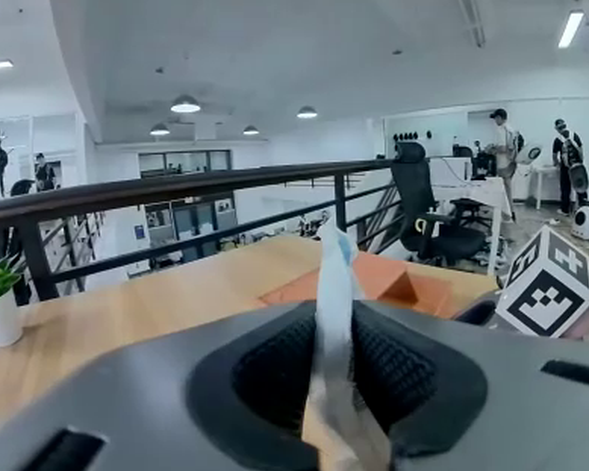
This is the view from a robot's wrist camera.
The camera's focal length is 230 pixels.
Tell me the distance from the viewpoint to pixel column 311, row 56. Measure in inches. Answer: About 165.0 inches
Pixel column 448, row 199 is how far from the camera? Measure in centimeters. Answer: About 166.7 centimeters
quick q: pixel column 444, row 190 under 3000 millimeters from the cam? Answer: Yes
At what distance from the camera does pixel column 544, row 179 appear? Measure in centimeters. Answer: About 276.8 centimeters
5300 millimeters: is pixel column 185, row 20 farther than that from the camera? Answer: No
